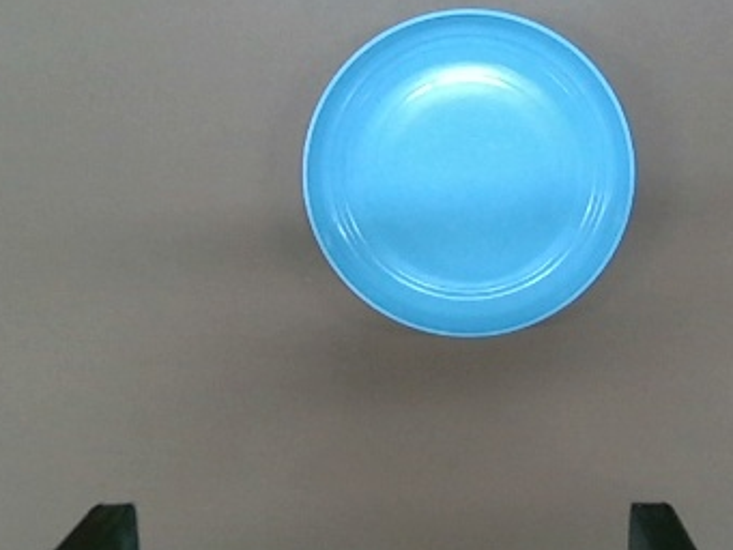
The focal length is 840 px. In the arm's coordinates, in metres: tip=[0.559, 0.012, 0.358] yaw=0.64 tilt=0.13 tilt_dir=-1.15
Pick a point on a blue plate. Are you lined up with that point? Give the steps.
Blue plate: pixel (467, 172)
Where the gripper would land: (437, 183)
Gap right in the image ≈ 0.019 m
Gap up in the image ≈ 0.006 m
Image right, in the arm's axes = (cos(yaw), sin(yaw)) = (cos(0.64), sin(0.64)) = (0.802, 0.597)
Image up, in the arm's axes = (-sin(yaw), cos(yaw)) = (-0.597, 0.802)
Move = gap right × image right + gap up × image up = 0.019 × (0.802, 0.597) + 0.006 × (-0.597, 0.802) = (0.012, 0.016) m
New position = tip + move = (0.559, 0.012) + (0.012, 0.016) = (0.571, 0.028) m
Length of the move = √(0.012² + 0.016²) = 0.02000 m
Lined up (within 0.02 m)? 0.02000 ≥ 0.02, so no
